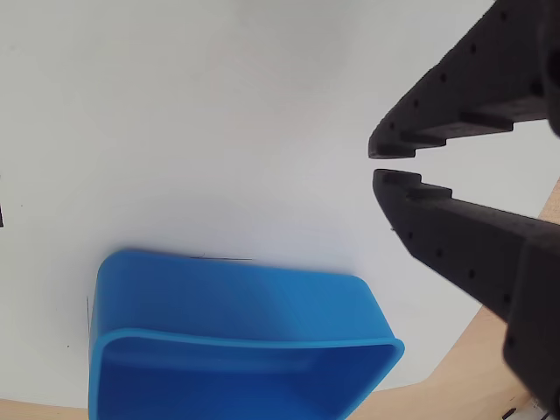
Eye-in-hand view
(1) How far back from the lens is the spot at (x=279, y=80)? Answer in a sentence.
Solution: The spot at (x=279, y=80) has a depth from the camera of 20.8 cm.
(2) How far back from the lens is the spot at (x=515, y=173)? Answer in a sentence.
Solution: The spot at (x=515, y=173) has a depth from the camera of 28.2 cm.
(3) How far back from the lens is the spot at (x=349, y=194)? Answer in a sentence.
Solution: The spot at (x=349, y=194) has a depth from the camera of 26.6 cm.
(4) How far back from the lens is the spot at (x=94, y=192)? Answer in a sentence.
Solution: The spot at (x=94, y=192) has a depth from the camera of 22.8 cm.
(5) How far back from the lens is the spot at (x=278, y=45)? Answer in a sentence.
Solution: The spot at (x=278, y=45) has a depth from the camera of 19.6 cm.
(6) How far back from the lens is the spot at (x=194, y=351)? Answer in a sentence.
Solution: The spot at (x=194, y=351) has a depth from the camera of 34.3 cm.
